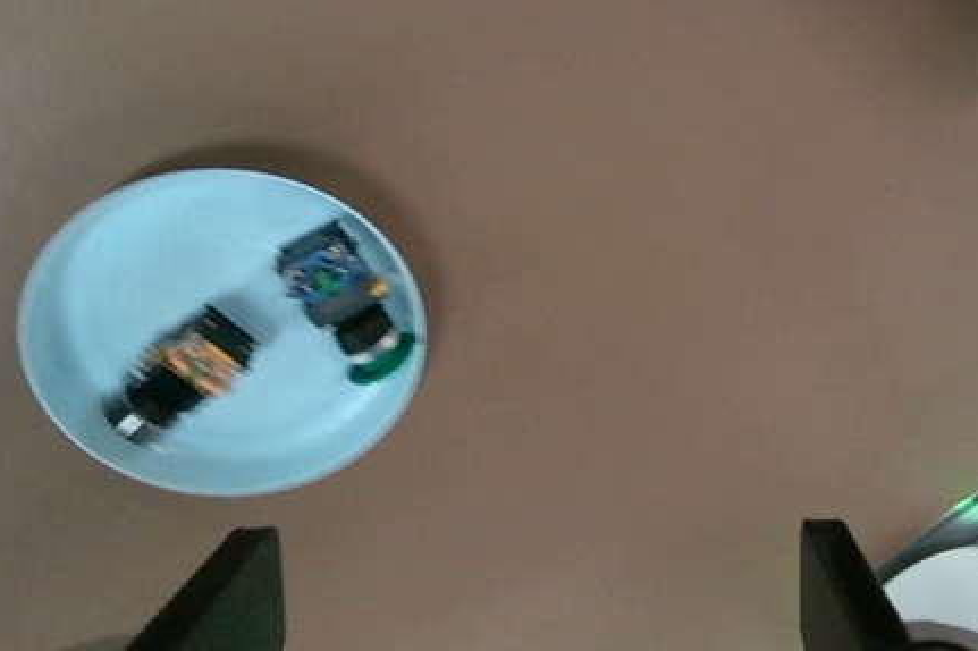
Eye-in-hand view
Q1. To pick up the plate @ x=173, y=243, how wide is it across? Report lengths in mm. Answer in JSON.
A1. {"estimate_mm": 188}

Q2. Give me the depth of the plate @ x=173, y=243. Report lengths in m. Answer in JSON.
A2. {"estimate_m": 0.423}

